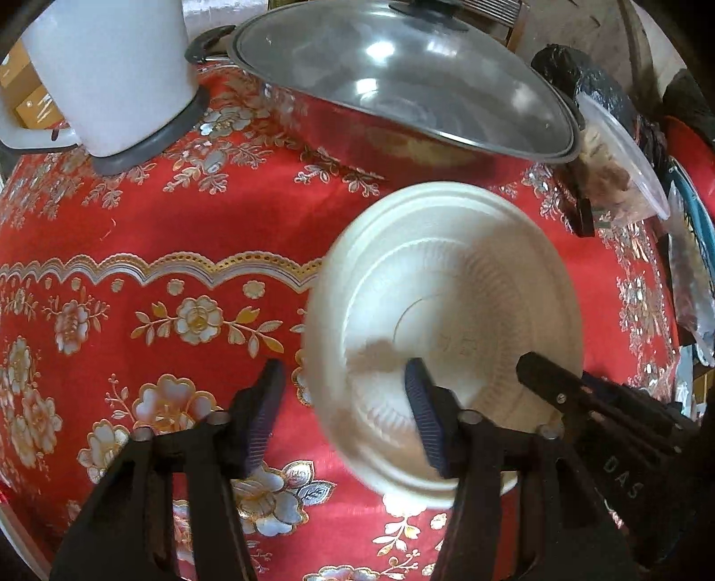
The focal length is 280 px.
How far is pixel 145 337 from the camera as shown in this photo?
13.4cm

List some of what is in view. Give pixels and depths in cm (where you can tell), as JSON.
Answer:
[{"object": "cream disposable bowl", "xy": [447, 313], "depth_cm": 15.6}, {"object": "red floral tablecloth", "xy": [133, 214], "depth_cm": 15.7}, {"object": "white appliance", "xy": [111, 75]}]

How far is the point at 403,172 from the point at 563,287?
4.49 inches

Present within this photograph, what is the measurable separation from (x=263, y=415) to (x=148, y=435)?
0.134ft

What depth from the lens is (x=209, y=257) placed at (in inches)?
6.01

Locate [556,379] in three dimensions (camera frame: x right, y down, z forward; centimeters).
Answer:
(10.4, 4.2, 10.1)

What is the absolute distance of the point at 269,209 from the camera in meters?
0.166

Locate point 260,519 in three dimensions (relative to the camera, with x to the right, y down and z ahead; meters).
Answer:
(-0.047, 0.126, 0.109)

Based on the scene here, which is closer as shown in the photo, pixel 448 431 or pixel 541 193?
pixel 448 431

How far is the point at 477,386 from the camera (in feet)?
0.473

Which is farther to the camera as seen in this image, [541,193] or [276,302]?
[541,193]

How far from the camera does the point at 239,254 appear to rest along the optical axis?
0.508 feet

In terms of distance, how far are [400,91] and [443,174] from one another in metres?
0.152

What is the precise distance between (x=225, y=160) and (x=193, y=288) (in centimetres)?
10.2

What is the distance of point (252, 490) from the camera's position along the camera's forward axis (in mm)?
115

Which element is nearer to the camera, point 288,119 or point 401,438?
point 401,438

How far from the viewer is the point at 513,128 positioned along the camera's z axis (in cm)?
16.8

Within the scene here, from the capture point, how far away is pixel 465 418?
0.244 feet
